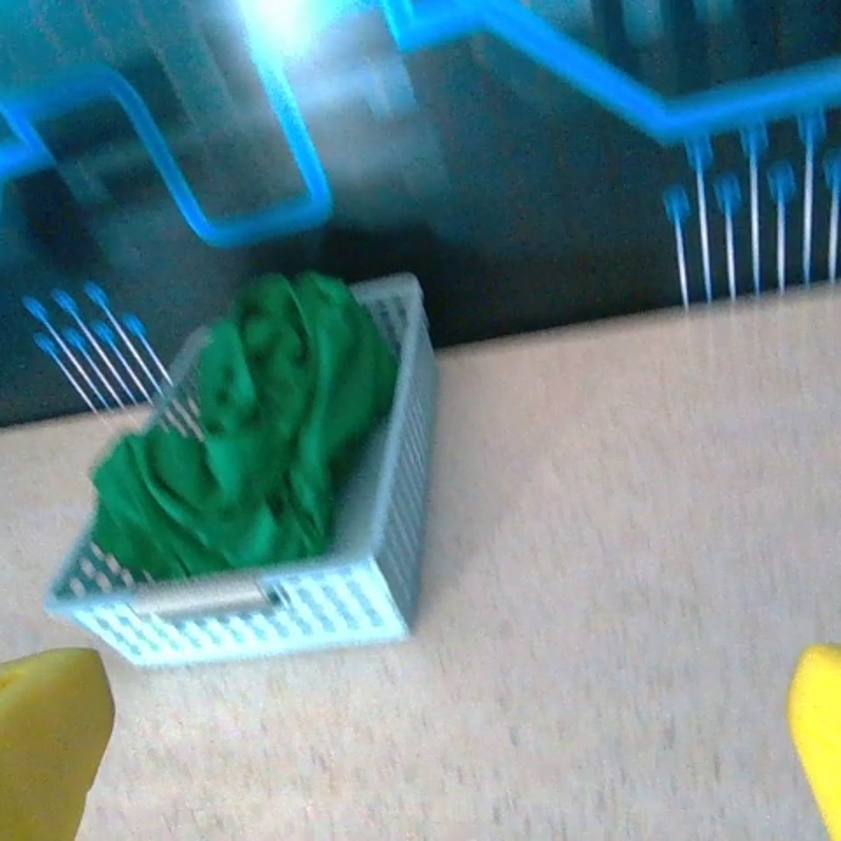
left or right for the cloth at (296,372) left
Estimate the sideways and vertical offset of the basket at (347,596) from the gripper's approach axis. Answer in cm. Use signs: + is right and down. -5.1, 17.3
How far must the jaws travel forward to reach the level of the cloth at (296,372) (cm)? 37.6
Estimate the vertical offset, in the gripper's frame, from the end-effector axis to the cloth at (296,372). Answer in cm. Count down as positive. 10.4
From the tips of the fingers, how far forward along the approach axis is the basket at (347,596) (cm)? 22.3
